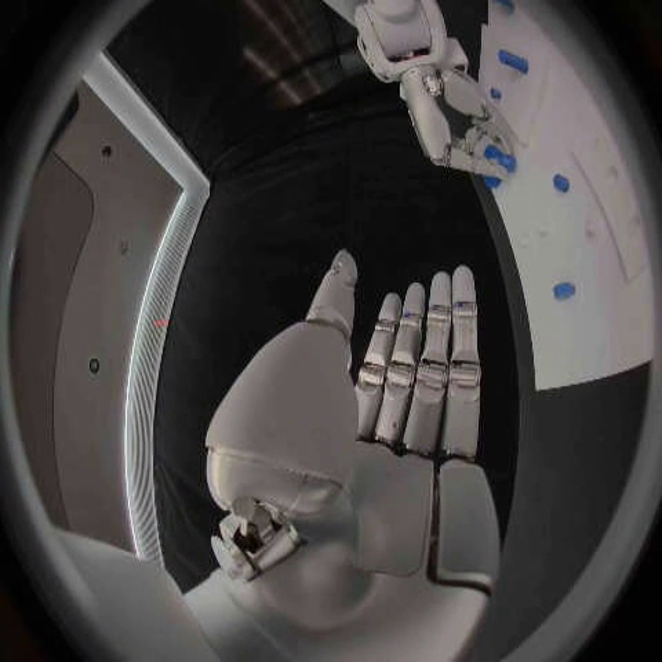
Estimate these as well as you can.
**Question:** the camera and pixel (375, 181) less than 400 mm apart? (Y/N)
**Answer:** N

**Question:** Which sits further from the lens, pixel (239, 213) or pixel (302, 280)?
**Answer:** Of pixel (302, 280) and pixel (239, 213), the one sitting further away is pixel (239, 213).

**Question:** Determine whether pixel (192, 255) is positioned farther from the camera than pixel (374, 233). (Y/N)
**Answer:** Y

**Question:** Is the separation between pixel (302, 146) and the camera under 800 mm? (Y/N)
**Answer:** N

**Question:** Find the distance between pixel (259, 189) and the camera. [millimeters]
**Answer:** The z-distance from the camera to pixel (259, 189) is 1137 mm.

